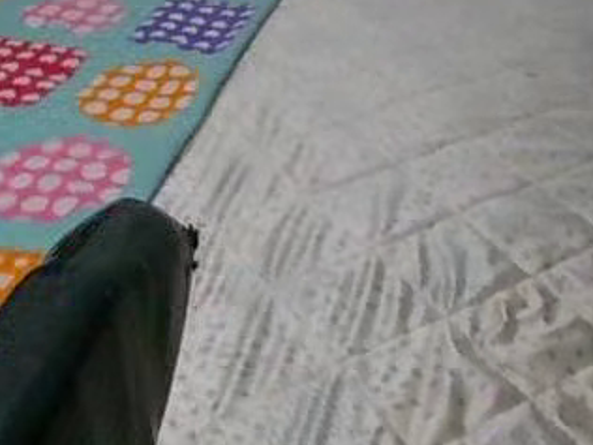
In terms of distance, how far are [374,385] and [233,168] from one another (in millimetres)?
288

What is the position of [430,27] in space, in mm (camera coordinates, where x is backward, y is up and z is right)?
(-983, 255, 175)

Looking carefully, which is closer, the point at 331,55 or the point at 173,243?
the point at 173,243

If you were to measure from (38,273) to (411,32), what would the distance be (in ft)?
3.08

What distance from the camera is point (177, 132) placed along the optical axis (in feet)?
2.60

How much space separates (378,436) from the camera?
1.682 feet

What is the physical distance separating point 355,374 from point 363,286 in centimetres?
9.1

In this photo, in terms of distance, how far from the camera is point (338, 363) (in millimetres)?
562

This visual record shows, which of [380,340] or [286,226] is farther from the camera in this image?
[286,226]

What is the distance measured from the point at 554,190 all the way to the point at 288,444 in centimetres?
37.1

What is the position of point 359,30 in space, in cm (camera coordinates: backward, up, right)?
(-97.2, 24.5, 8.0)

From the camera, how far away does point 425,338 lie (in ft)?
1.90

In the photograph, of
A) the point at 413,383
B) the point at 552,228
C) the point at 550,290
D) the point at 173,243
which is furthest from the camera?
the point at 552,228

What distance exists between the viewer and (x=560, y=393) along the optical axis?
0.54 metres

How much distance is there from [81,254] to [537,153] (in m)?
0.74

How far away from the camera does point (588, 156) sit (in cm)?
75.9

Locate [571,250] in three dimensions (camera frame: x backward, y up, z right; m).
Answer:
(-0.651, -0.025, 0.240)

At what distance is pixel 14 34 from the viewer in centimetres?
94.9

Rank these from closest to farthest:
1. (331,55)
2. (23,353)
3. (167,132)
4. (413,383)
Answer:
1. (23,353)
2. (413,383)
3. (167,132)
4. (331,55)

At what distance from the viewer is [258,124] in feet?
2.65

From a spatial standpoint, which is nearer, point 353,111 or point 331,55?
point 353,111

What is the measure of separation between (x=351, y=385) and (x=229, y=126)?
35.3 cm

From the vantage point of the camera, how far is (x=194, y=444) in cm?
51.4
